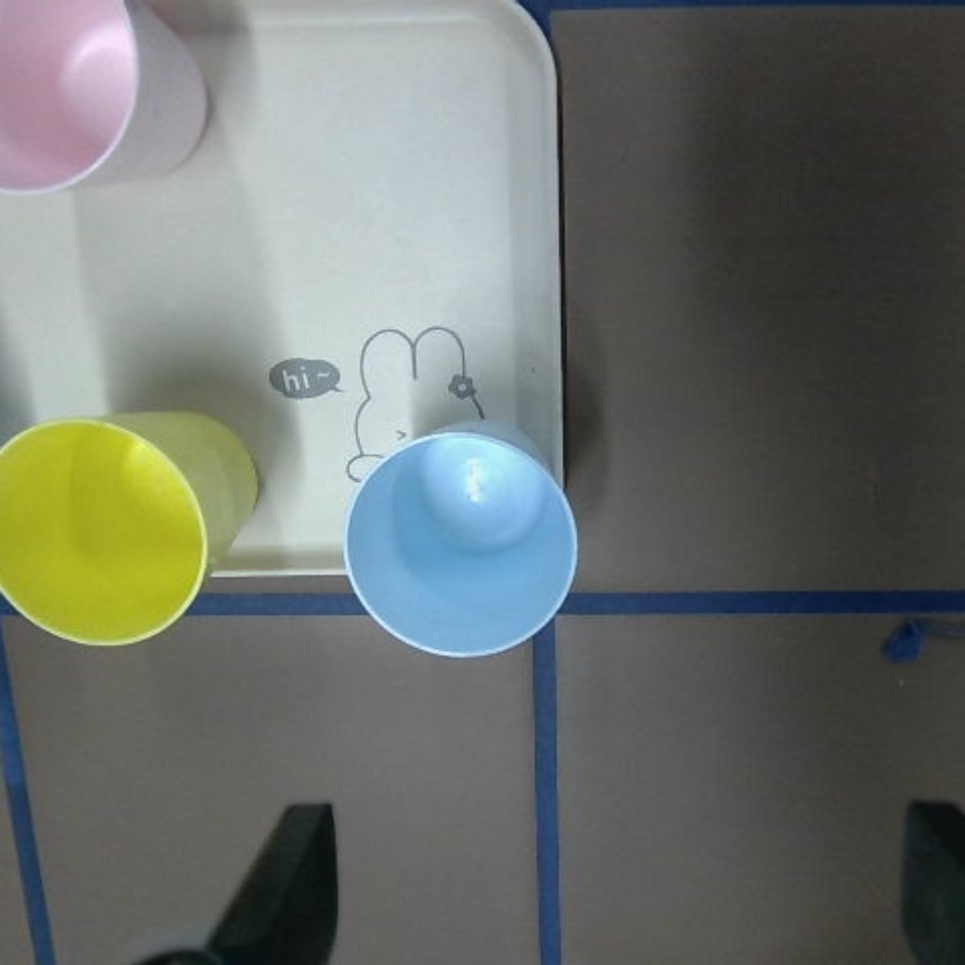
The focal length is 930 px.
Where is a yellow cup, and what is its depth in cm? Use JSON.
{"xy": [105, 517], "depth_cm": 35.4}
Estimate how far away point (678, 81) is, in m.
0.347
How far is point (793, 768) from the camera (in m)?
0.417
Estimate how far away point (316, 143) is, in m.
0.353
